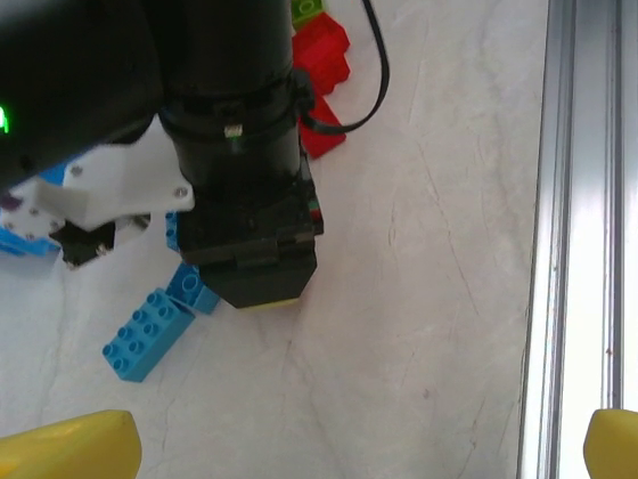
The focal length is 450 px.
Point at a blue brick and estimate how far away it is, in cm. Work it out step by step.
Pixel: (140, 343)
Endpoints: (116, 371), (175, 303)
Size in the image = √((175 - 116)² + (371 - 303)²) = 90 px
True size ≈ 6.1 cm
Depth = focal length × true size / size in the image = 450 × 6.1 / 90 = 30.5 cm
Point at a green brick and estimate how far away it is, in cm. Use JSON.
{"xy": [308, 6], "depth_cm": 38.7}
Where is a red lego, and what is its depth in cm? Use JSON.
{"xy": [317, 144], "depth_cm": 33.8}
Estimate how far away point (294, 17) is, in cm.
38.8
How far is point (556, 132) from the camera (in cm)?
30.1
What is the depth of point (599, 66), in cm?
30.9
